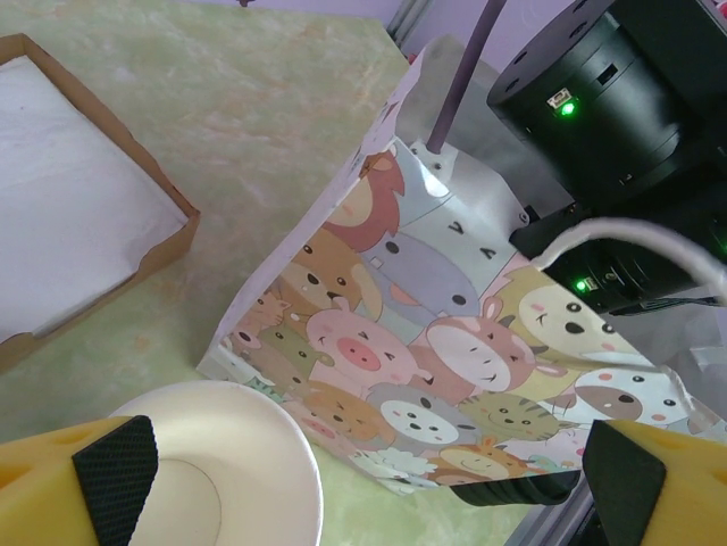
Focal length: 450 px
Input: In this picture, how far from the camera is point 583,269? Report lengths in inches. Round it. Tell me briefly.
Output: Along the camera's viewing axis, point 583,269 is 8 in out.
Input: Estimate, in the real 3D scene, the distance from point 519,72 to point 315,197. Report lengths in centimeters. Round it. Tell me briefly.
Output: Measured point to point, point 519,72 and point 315,197 are 36 cm apart.
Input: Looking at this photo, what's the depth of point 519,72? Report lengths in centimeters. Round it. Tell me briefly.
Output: Along the camera's viewing axis, point 519,72 is 17 cm out.
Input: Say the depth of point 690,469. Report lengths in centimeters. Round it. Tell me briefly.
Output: The camera sees point 690,469 at a depth of 7 cm.
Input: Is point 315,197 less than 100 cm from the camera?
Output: yes
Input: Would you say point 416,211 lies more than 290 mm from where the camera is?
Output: no
